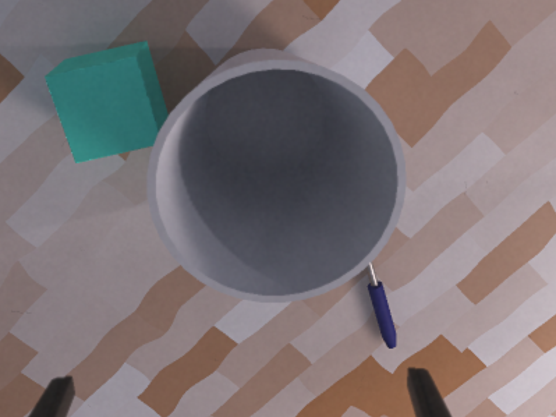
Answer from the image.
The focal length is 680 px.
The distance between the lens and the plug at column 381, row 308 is 0.36 m.
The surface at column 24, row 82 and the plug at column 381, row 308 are 0.21 m apart.
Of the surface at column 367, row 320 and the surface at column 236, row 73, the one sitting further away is the surface at column 367, row 320.
